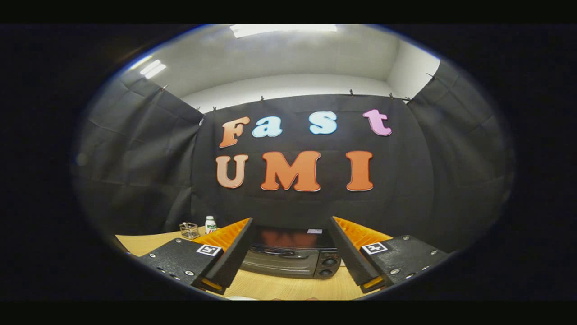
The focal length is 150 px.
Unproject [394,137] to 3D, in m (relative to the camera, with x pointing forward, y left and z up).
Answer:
(0.819, -0.701, 0.241)

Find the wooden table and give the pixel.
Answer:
(279,286)

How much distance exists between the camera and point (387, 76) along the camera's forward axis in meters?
1.882

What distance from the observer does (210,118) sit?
1189 mm

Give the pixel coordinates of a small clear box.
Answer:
(189, 230)

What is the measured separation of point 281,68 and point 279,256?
2.798 metres

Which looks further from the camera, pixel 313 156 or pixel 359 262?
pixel 313 156

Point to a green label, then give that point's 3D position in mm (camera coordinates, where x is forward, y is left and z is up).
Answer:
(210,224), at (574, 392, -305)

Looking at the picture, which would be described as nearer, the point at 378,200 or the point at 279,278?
the point at 279,278

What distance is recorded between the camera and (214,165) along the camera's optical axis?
3.402 feet

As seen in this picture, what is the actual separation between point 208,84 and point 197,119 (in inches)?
68.87

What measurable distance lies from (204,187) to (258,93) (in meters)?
1.869

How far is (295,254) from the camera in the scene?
0.981 feet

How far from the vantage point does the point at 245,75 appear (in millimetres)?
2069

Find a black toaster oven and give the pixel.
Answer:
(288,257)

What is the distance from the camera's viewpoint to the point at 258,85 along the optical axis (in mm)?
2091

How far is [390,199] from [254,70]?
2.809 m

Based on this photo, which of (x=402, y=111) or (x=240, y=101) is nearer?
(x=402, y=111)

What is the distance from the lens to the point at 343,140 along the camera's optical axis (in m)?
0.877

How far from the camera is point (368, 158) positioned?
81.6 cm

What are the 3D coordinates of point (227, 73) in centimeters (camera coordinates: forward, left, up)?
(191.9, 118.0, 196.8)
